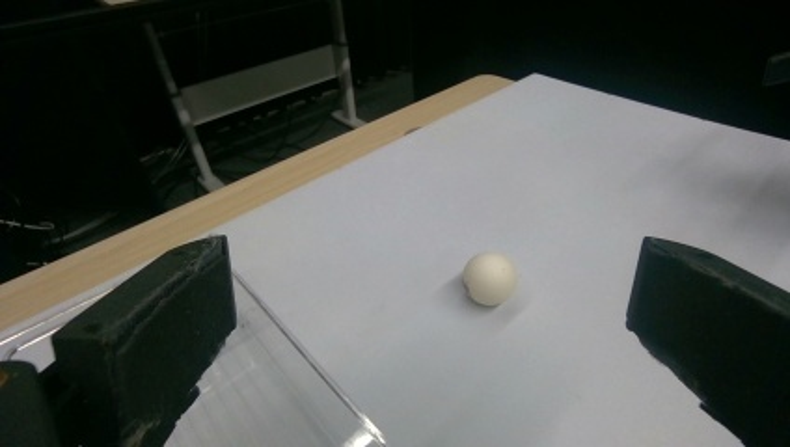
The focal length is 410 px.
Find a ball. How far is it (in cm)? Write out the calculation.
Position in the image: (489, 278)
Edge pixels: (463, 279), (520, 279)
Apparent span = 520 - 463 = 57 px
Actual span ~ 4.4 cm
Distance = focal length * actual span / apparent span = 410 * 4.4 / 57 = 31.6 cm
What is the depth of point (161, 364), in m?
0.063
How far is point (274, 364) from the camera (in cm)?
28.6
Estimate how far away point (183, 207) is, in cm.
47.2
